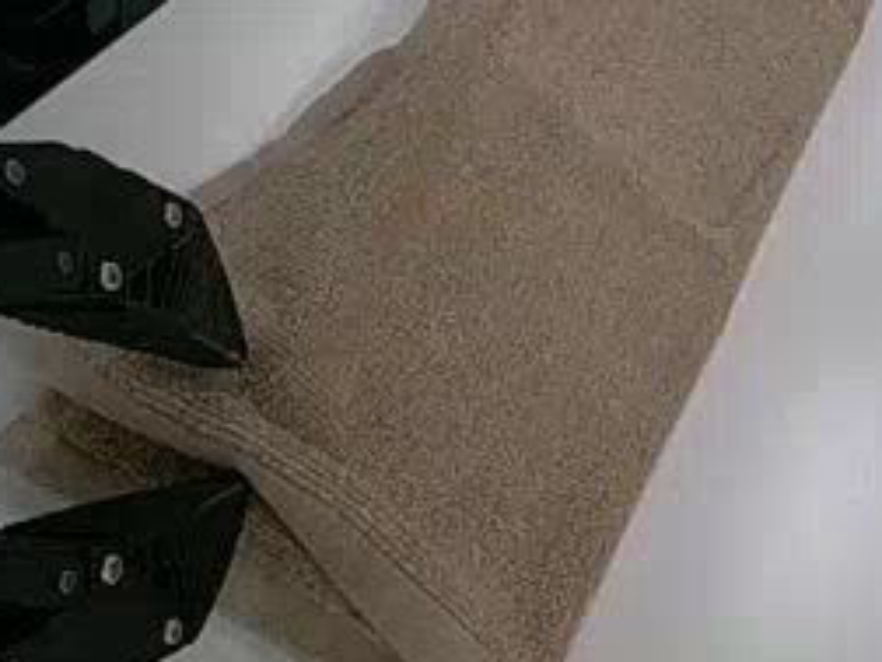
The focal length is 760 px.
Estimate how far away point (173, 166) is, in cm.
21.9
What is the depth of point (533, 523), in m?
0.22
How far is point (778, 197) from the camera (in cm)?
30.6
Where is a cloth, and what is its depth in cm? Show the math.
Pixel: (488, 232)
Endpoints: (228, 172), (686, 390)
Span in the image = sqrt((686 - 228)^2 + (390 - 172)^2) = 507 px
Real span: about 15.9 cm
Depth = focal length * real span / span in the image = 760 * 15.9 / 507 = 23.8 cm
